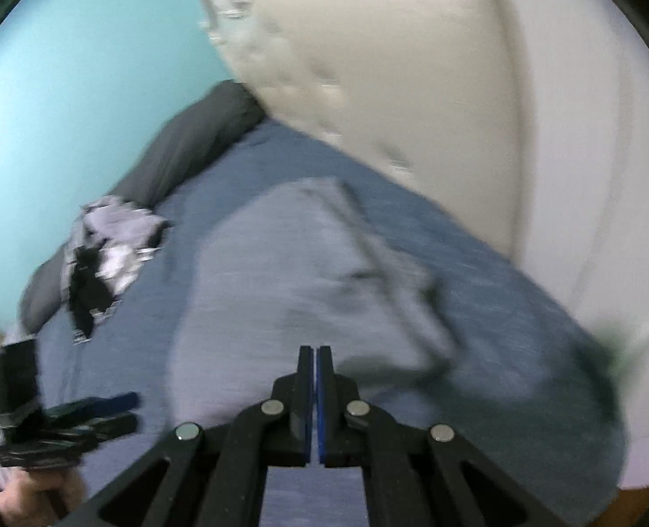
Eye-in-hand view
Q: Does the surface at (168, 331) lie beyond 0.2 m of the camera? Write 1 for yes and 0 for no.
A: 1
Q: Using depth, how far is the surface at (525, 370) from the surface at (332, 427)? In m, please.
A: 0.141 m
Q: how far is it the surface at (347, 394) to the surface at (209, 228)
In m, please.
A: 0.524 m
